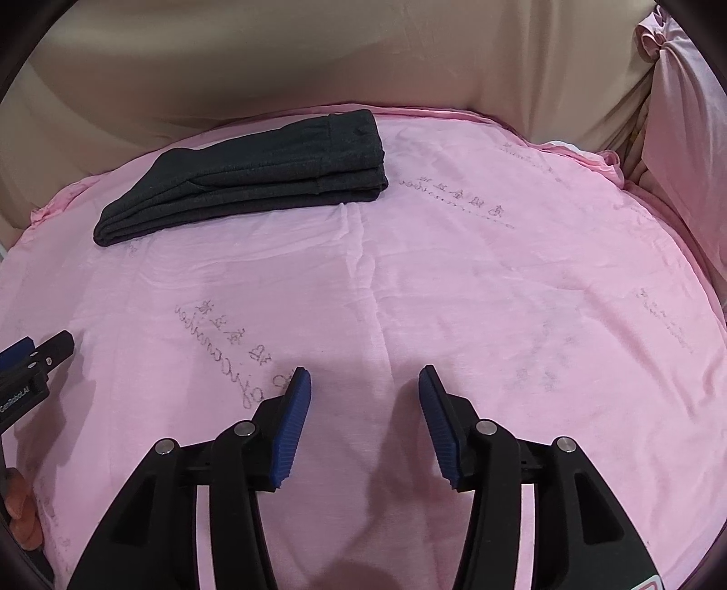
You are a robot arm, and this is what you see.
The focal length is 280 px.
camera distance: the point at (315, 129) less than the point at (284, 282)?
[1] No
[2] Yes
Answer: 1
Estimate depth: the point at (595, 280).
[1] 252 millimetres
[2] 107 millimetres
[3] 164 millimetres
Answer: 3
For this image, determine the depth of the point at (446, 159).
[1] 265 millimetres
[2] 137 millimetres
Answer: 1
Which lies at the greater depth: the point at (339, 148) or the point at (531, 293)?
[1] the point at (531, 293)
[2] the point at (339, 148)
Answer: 2
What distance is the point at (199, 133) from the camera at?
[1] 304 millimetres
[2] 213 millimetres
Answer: 1
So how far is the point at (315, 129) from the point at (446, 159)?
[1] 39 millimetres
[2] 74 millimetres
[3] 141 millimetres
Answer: 3
